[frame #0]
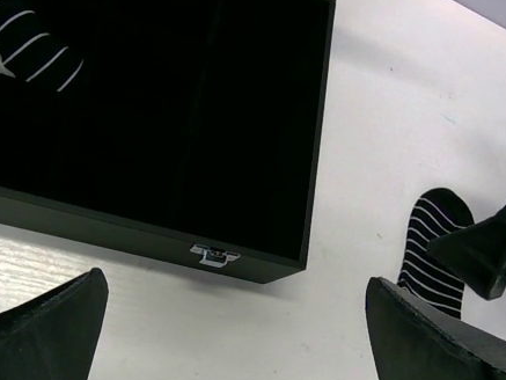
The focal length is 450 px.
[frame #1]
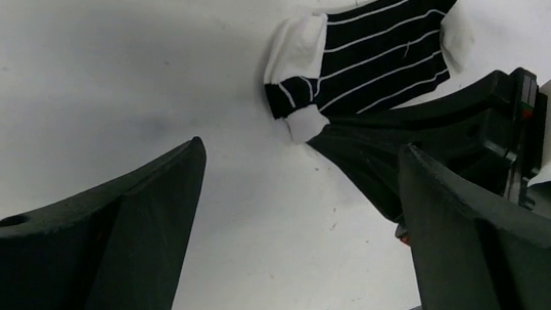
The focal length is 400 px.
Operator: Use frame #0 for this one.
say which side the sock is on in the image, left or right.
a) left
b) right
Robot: a
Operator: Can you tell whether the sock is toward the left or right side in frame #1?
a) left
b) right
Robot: b
